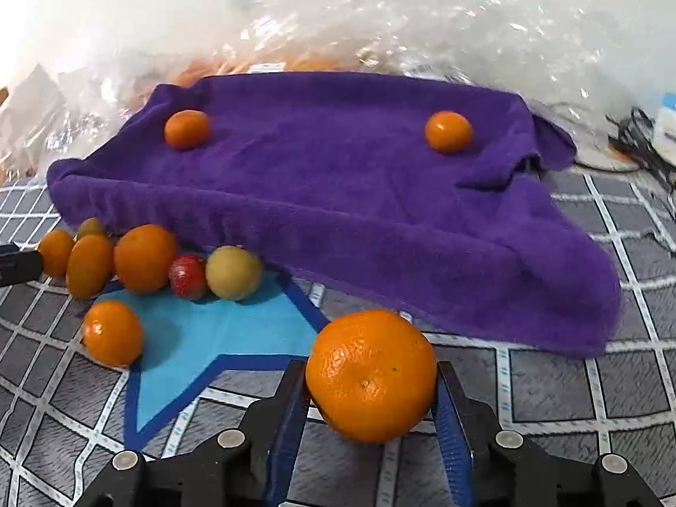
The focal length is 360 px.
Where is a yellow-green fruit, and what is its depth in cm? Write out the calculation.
Pixel: (234, 272)
Endpoints: (234, 246), (234, 301)
Span in pixels = 301 − 246 = 55 px
Actual span ≈ 2.6 cm
Distance = focal length × actual span / span in pixels = 360 × 2.6 / 55 = 17.0 cm
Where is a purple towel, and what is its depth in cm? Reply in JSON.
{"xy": [334, 184], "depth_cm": 22.3}
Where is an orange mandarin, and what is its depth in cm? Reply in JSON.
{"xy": [370, 375], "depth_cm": 9.6}
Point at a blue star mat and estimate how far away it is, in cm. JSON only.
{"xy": [211, 337], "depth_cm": 15.7}
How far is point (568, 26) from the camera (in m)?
0.249
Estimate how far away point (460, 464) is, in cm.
7.4
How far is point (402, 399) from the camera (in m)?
0.095
